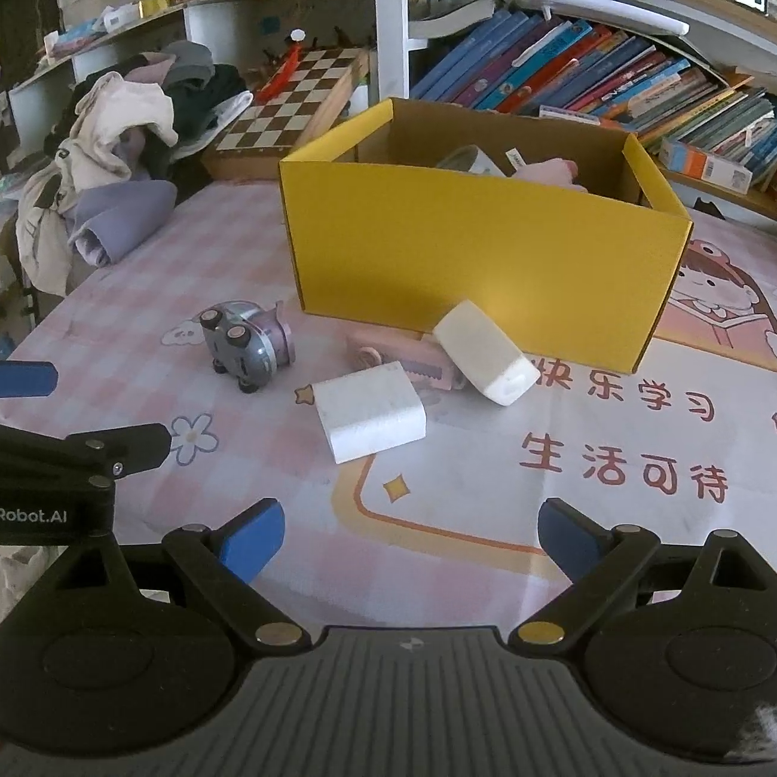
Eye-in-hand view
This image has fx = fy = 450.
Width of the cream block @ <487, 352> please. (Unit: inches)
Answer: Around 1.2 inches, I'd say.
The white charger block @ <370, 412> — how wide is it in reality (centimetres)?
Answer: The white charger block @ <370, 412>: about 5.1 centimetres.
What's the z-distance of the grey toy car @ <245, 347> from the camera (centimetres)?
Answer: It's about 24.2 centimetres away.
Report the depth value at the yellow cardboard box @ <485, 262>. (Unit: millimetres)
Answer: I'd say 246 millimetres.
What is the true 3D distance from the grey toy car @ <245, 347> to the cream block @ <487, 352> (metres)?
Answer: Around 0.135 metres.
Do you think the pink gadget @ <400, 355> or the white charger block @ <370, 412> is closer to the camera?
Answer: the white charger block
